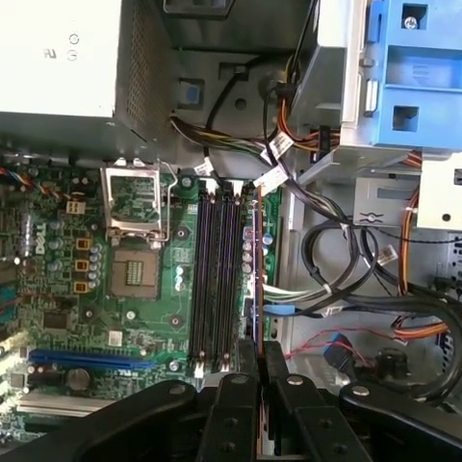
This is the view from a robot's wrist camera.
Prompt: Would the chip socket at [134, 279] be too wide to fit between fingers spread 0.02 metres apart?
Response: yes

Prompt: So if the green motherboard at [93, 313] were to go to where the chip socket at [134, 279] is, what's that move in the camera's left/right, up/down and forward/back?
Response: right by 0.036 metres; up by 0.030 metres; back by 0.003 metres

